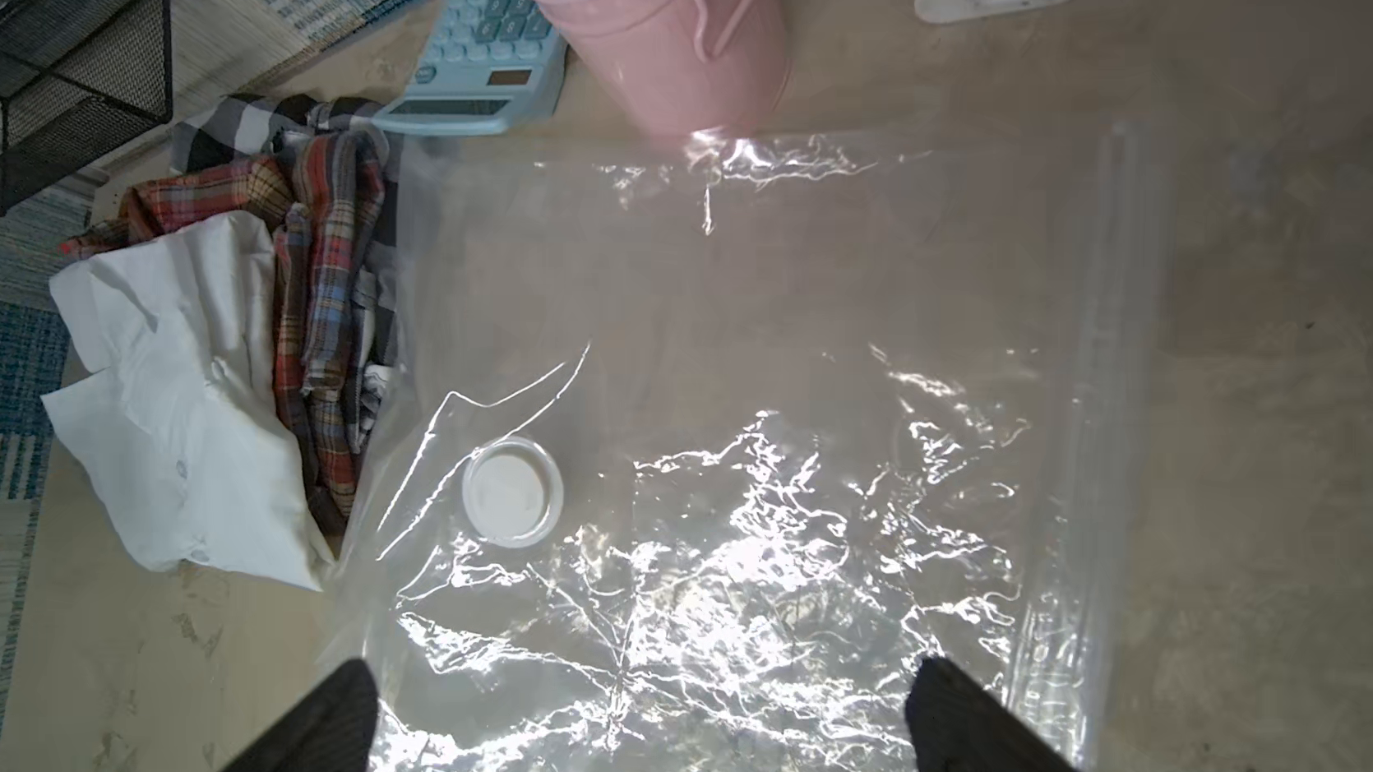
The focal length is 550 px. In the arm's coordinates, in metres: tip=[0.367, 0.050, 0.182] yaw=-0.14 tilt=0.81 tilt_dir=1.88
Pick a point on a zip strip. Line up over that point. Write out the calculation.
Zip strip: at (1093, 412)
Spot straight below the gripper: (801, 605)
Gap right in the picture ≈ 0.113 m
Gap up in the picture ≈ 0.071 m
Picture right, in the arm's axes = (cos(yaw), sin(yaw)) = (cos(-0.14), sin(-0.14)) = (0.990, -0.140)
Picture up, in the arm's axes = (-sin(yaw), cos(yaw)) = (0.140, 0.990)
Move = gap right × picture right + gap up × picture up = 0.113 × (0.990, -0.140) + 0.071 × (0.140, 0.990) = (0.122, 0.054) m
New position = tip + move = (0.367, 0.050) + (0.122, 0.054) = (0.489, 0.104) m
Distance to move = √(0.122² + 0.054²) = 0.133 m
Lined up already (within 0.02 m)? 0.133 ≥ 0.02, so no
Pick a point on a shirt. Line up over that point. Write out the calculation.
Shirt: at (188, 428)
Spot straight below the gripper: (801, 605)
Gap right in the picture ≈ -0.360 m
Gap up in the picture ≈ 0.085 m
Picture right, in the arm's axes = (cos(yaw), sin(yaw)) = (cos(-0.14), sin(-0.14)) = (0.990, -0.140)
Picture up, in the arm's axes = (-sin(yaw), cos(yaw)) = (0.140, 0.990)
Move = gap right × picture right + gap up × picture up = -0.360 × (0.990, -0.140) + 0.085 × (0.140, 0.990) = (-0.344, 0.135) m
New position = tip + move = (0.367, 0.050) + (-0.344, 0.135) = (0.023, 0.185) m
Distance to move = √((-0.344)² + 0.135²) = 0.370 m
Lined up already (within 0.02 m)? 0.370 ≥ 0.02, so no
